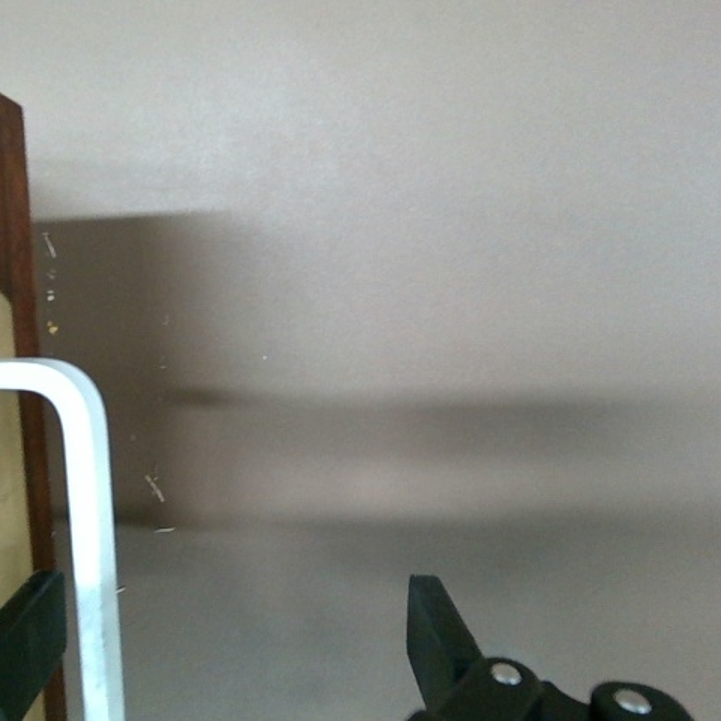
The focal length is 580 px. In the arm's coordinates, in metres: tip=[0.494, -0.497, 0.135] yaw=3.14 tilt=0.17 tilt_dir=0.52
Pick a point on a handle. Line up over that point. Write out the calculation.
Handle: pixel (57, 382)
Going straight down, the gripper lands at: (295, 438)
Gap right in the image: about -0.043 m
Gap up in the image: about 0.061 m
Image right, in the arm's axes = (cos(yaw), sin(yaw)) = (cos(3.14), sin(3.14)) = (-1.000, 0.002)
Image up, in the arm's axes = (-sin(yaw), cos(yaw)) = (-0.002, -1.000)
Move = gap right * image right + gap up * image up = -0.043 * (-1.000, 0.002) + 0.061 * (-0.002, -1.000) = (0.043, -0.061) m
Target = tip + move = (0.494, -0.497) + (0.043, -0.061) = (0.537, -0.558) m
Length of the move = sqrt(0.043^2 + (-0.061)^2) = 0.075 m
Lined up before moving (within 0.02 m)? 0.075 >= 0.02, so no
